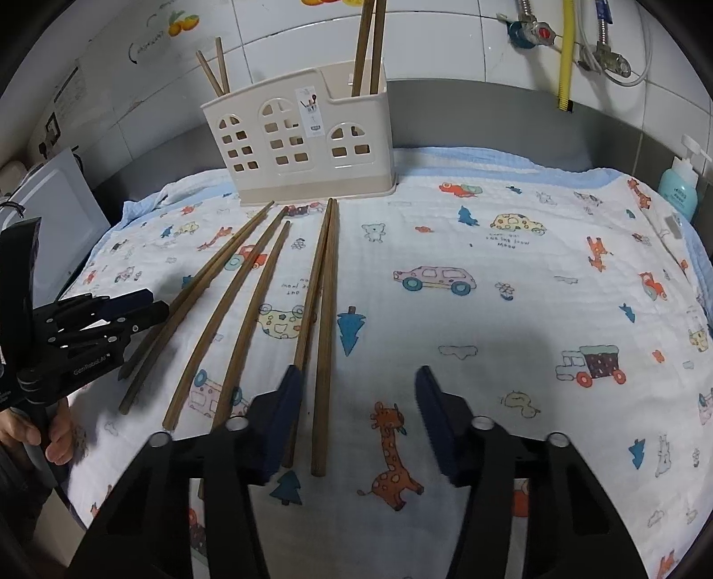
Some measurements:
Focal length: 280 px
1. What's the depth of point (264, 239) in this frame? A rough figure will do.
approx. 238mm
2. Less than 830mm from the camera: is that where point (183, 144) is? Yes or no?
yes
3. Point (497, 449) is how far from the camera? A rough figure will do.
approx. 60mm
